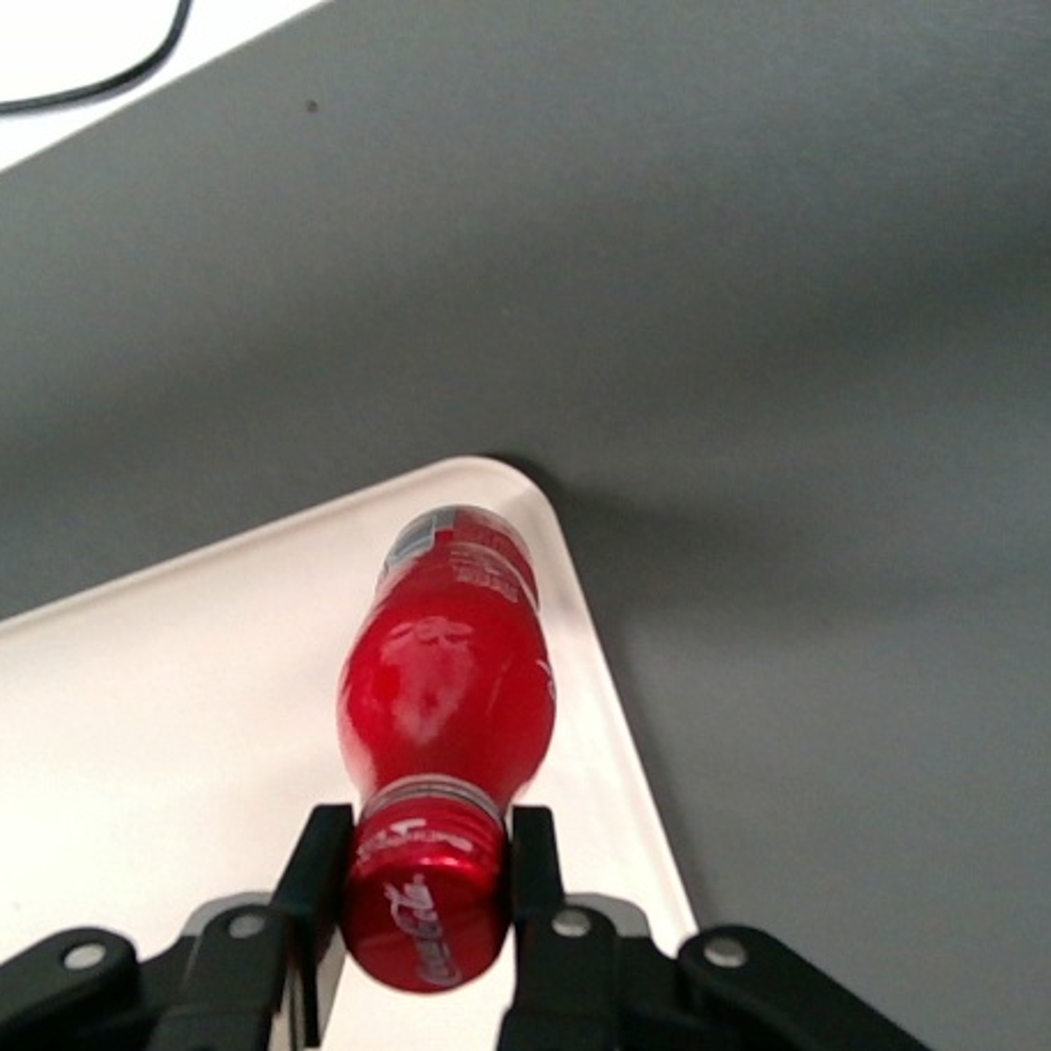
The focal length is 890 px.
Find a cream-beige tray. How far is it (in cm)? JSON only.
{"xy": [146, 737], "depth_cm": 39.1}
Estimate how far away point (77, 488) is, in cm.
38.0
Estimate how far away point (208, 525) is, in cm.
37.2
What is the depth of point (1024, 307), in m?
0.304
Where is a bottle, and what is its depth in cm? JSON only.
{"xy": [445, 702], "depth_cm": 17.8}
